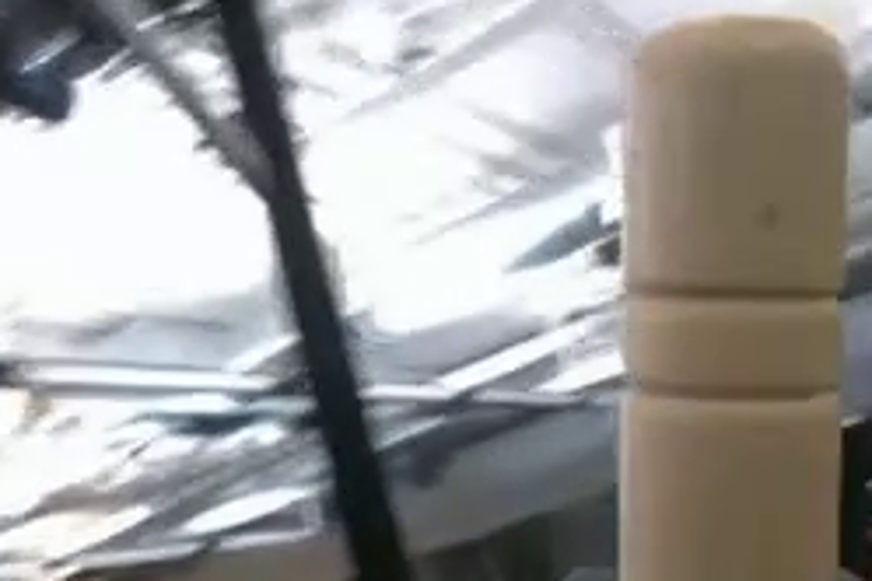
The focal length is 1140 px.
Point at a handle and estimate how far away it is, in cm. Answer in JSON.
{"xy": [726, 449], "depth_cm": 8.3}
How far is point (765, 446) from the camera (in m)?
0.08
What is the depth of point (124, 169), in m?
3.24
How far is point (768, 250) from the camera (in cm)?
8.1
